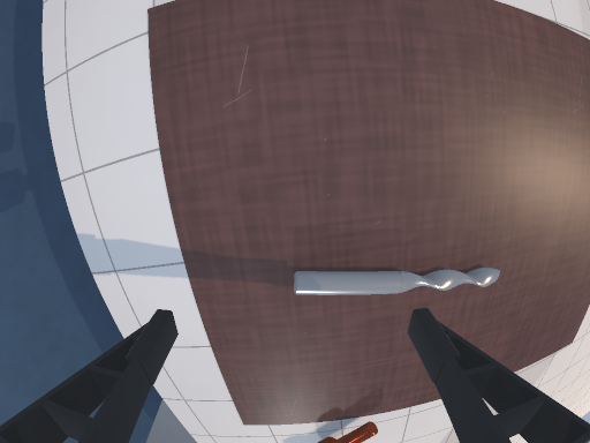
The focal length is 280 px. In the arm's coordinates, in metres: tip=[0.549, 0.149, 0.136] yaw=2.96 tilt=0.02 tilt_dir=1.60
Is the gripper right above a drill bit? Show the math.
Drill bit: pixel (385, 280)
Spot straight below the gripper: (292, 275)
Error right in the picture ≈ 0.041 m
Error up in the picture ≈ 0.000 m
Picture right, in the arm's axes = (cos(yaw), sin(yaw)) = (cos(2.96), sin(2.96)) = (-0.984, 0.181)
Picture up, in the arm's axes = (-sin(yaw), cos(yaw)) = (-0.181, -0.984)
Move = error right · picture right + error up · picture up = 0.041 · (-0.984, 0.181) + 0.000 · (-0.181, -0.984) = (-0.040, 0.007) m
Target = tip + move = (0.549, 0.149) + (-0.040, 0.007) = (0.509, 0.156) m
Distance to move = √((-0.040)² + 0.007²) = 0.041 m
Lined up (within 0.02 m)? 0.041 ≥ 0.02, so no
